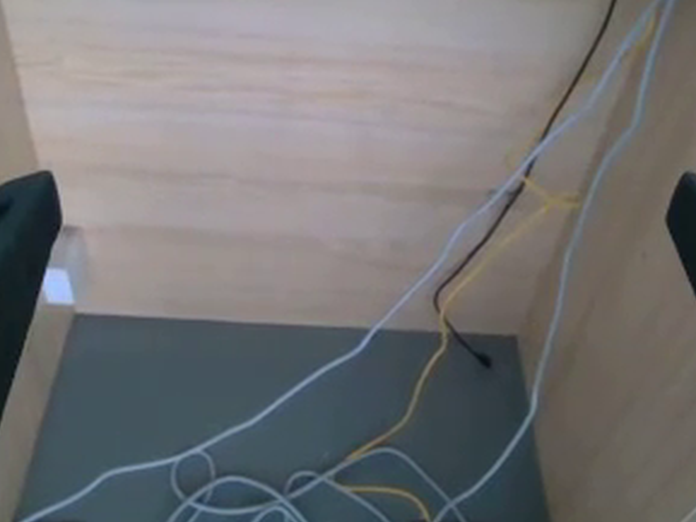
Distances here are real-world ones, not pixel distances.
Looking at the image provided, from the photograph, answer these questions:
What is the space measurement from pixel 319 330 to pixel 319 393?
117 mm

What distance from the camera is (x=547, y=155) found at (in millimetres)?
1110

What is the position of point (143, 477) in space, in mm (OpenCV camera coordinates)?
(-299, 316, 1203)

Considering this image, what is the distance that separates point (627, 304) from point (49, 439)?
842mm

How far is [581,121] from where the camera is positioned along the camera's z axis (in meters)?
1.068

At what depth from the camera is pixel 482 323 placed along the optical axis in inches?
54.68

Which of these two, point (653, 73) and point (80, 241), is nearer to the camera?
point (653, 73)

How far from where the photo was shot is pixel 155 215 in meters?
1.203

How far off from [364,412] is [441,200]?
0.360 m

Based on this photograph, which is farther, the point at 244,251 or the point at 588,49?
the point at 244,251

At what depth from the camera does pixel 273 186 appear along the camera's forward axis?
1.162 meters

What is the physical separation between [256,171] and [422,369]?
445mm

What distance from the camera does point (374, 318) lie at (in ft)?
4.552

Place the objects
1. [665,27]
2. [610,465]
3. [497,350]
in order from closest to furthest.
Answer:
1. [665,27]
2. [610,465]
3. [497,350]

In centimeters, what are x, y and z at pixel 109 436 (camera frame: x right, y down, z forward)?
(-36.0, 26.5, 123.9)

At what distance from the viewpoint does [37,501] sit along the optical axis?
3.832ft

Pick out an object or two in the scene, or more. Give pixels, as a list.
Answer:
- cables [338, 479]

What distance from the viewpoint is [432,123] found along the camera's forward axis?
1.080 metres
